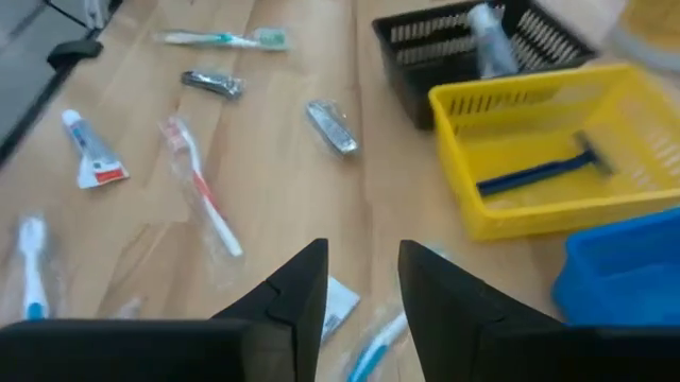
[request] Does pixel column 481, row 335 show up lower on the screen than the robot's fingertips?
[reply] Yes.
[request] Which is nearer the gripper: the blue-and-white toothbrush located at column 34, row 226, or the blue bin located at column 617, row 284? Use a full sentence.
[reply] Given the blue-and-white toothbrush located at column 34, row 226 and the blue bin located at column 617, row 284, the closer one to the gripper is the blue bin.
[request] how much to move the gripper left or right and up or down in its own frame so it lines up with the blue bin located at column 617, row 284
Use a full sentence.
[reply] In the gripper frame, pointing the fingers straight at the blue bin located at column 617, row 284 calls for a shift of 16.6 cm right and 7.4 cm down.
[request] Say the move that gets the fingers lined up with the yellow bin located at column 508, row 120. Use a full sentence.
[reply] The sideways and vertical offset from the gripper's axis to the yellow bin located at column 508, row 120 is 12.6 cm right and 1.4 cm up.
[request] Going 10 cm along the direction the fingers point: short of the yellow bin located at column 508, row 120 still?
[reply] yes
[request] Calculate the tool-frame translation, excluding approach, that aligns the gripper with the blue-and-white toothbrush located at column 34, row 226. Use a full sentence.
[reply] Aligning the claw with the blue-and-white toothbrush located at column 34, row 226 in the gripper's own frame takes 23.7 cm left and 5.7 cm down.
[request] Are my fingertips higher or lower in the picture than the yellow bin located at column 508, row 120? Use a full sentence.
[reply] The fingertips are lower in the picture.
